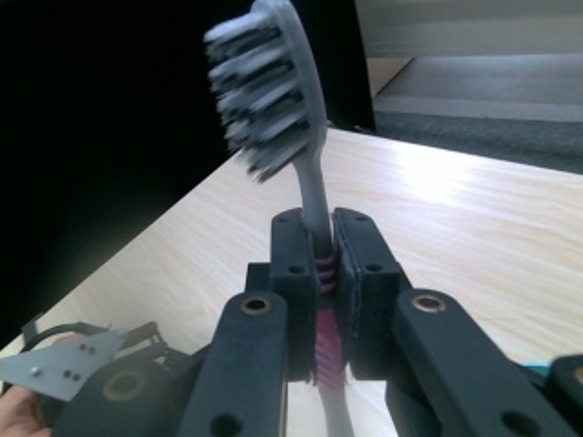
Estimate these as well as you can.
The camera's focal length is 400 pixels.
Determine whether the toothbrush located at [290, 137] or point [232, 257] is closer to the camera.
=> The toothbrush located at [290, 137].
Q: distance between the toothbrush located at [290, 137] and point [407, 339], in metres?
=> Close to 0.044 m.
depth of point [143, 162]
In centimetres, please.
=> Looks like 126.1 cm.
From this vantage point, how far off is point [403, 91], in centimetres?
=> About 203.1 cm from the camera.
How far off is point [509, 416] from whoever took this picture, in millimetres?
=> Roughly 49 mm from the viewpoint.
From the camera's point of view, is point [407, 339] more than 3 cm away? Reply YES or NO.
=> YES
